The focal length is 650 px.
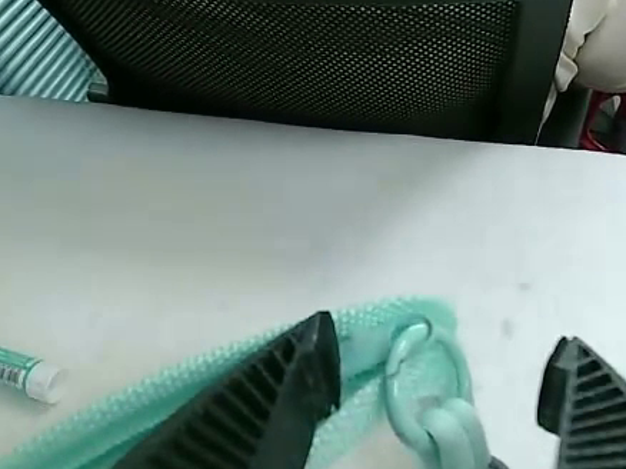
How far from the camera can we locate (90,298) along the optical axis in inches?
12.13

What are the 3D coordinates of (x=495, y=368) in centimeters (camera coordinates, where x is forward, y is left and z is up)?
(28.0, -8.0, -5.8)

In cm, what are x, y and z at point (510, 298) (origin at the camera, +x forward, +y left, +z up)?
(29.2, -9.0, -2.9)

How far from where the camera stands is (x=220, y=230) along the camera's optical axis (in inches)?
12.52

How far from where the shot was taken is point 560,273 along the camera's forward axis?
0.294 metres

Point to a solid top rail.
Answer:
(299, 49)

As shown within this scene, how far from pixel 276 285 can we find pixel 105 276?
0.267 ft

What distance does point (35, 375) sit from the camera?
291mm

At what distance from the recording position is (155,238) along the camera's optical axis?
1.047 ft

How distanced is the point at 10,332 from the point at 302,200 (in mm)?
146

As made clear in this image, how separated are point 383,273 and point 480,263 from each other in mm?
46

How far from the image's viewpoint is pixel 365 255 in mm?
307

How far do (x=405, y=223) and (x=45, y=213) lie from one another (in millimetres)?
177

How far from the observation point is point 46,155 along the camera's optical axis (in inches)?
13.56

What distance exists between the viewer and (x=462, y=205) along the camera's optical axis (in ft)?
1.029
